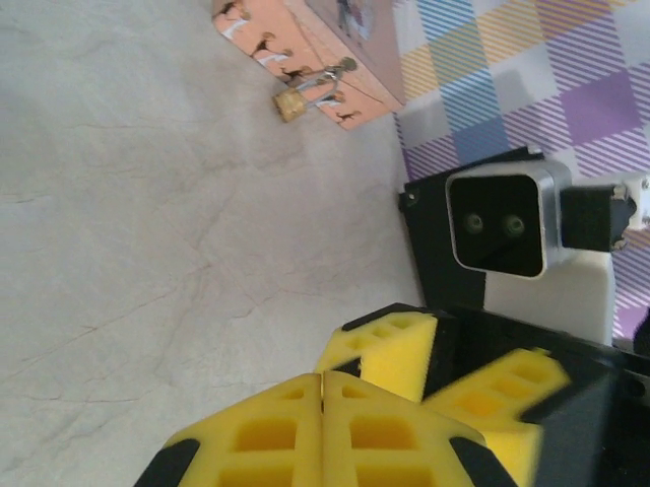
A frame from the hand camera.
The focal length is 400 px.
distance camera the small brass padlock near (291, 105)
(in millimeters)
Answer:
Around 418 millimeters
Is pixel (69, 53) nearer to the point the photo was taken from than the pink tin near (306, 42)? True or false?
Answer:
True
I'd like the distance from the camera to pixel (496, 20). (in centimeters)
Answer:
Around 65.8 centimeters
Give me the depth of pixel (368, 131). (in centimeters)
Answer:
Around 60.6 centimeters
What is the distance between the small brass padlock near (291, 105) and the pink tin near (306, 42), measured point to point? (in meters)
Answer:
Around 0.062 meters
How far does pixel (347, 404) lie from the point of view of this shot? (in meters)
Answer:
Around 0.073 meters
